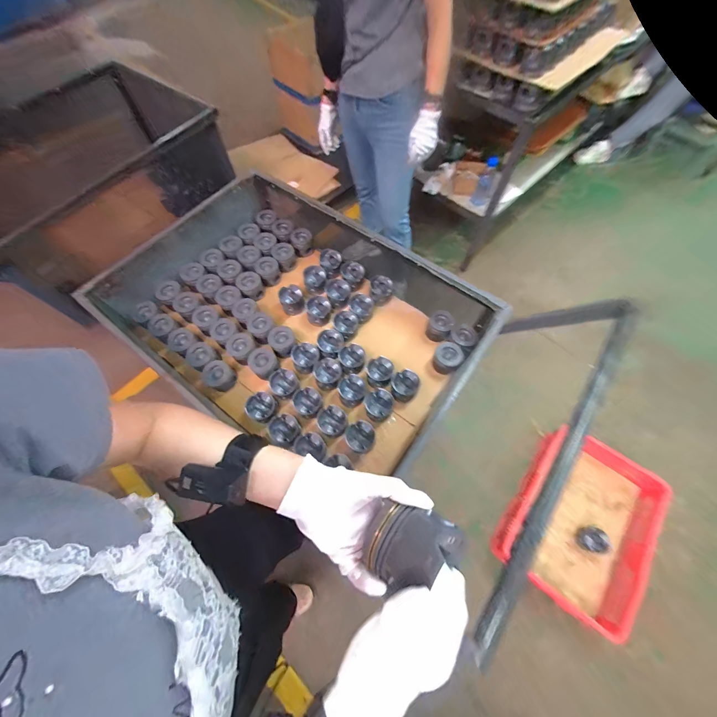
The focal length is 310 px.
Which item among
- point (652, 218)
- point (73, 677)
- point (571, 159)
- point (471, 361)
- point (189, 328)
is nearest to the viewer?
point (73, 677)

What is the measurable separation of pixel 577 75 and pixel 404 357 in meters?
1.138

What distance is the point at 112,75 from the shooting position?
1532 mm

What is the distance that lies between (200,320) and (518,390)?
1.152 m

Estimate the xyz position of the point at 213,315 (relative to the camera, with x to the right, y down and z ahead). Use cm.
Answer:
(-51.1, -15.4, 109.7)

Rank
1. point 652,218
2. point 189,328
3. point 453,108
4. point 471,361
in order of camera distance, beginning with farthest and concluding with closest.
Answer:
point 652,218, point 453,108, point 189,328, point 471,361

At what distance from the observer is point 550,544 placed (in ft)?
3.903

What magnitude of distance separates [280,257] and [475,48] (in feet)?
3.307

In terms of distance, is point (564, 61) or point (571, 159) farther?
point (571, 159)

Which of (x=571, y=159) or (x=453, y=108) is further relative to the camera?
(x=571, y=159)

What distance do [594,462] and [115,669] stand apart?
5.429 feet

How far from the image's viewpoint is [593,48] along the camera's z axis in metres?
1.120

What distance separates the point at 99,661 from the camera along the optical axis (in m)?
0.189

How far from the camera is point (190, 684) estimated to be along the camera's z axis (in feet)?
0.774

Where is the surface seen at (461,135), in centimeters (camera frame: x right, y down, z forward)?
(49.5, -107.2, 149.0)

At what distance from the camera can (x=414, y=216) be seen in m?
2.111

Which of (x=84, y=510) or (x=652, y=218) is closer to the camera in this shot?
(x=84, y=510)

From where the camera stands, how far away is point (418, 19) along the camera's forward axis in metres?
0.861

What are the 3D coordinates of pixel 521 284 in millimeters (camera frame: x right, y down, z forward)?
(949, -430, 1807)

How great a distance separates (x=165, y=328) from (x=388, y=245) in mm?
823

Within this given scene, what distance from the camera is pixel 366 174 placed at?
140.2 centimetres

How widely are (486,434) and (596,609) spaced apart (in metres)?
0.740

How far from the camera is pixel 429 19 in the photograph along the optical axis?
2.749 ft
